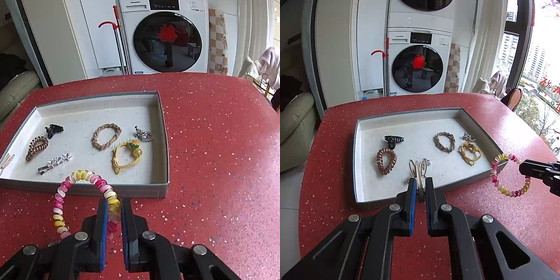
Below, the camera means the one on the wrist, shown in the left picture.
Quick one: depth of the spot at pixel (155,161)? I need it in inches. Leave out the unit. 9.7
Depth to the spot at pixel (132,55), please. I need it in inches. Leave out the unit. 45.1
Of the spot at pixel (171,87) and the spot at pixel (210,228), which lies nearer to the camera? spot at pixel (210,228)
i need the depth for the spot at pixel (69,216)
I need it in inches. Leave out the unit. 7.6
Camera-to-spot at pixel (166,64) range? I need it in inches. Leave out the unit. 46.6
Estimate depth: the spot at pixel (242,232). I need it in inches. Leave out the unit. 6.4
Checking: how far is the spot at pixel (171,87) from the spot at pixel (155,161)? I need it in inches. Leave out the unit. 9.6
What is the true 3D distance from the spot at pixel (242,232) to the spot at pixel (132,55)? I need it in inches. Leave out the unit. 48.9
